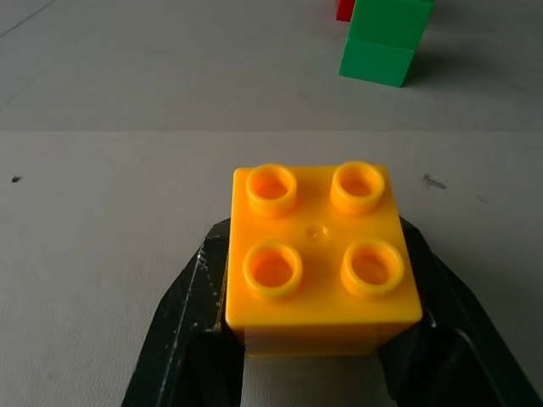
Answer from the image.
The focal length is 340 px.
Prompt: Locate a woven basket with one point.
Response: not found

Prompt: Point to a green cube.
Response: (381, 38)

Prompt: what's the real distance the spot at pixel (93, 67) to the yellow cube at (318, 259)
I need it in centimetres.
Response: 18.4

